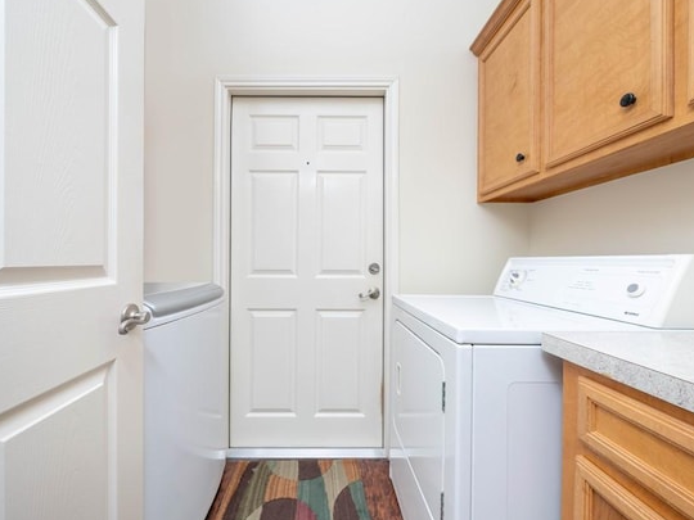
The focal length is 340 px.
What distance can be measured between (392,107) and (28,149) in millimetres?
1612

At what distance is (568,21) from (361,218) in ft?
3.95

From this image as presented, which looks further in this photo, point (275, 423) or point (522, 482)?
point (275, 423)

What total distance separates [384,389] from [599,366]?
4.60 ft

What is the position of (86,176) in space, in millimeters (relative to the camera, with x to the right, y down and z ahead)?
(-521, -169, 704)

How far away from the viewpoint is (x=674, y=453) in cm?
49

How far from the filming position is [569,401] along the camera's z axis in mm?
722

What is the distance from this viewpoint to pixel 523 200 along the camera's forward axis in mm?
1812

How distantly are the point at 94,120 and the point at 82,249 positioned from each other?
270mm

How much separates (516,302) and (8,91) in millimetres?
1563

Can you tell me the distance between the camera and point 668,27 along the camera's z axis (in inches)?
29.7

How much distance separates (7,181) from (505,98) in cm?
169

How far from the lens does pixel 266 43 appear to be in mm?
1842

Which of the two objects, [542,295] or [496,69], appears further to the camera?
[496,69]

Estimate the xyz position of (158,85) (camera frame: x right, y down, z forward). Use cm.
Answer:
(-101, -95, 187)

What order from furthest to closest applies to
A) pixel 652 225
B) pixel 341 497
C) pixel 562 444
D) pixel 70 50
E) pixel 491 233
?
pixel 491 233
pixel 341 497
pixel 652 225
pixel 562 444
pixel 70 50

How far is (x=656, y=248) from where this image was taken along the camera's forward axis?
111cm

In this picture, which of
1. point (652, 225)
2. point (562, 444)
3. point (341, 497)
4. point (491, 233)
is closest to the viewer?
point (562, 444)

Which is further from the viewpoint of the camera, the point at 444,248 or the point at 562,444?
the point at 444,248

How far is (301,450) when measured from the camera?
75.0 inches

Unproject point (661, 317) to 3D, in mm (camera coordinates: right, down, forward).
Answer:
(793, 145, 812)

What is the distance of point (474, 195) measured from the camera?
1850mm

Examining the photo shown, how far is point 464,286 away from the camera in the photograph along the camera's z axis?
1.86m
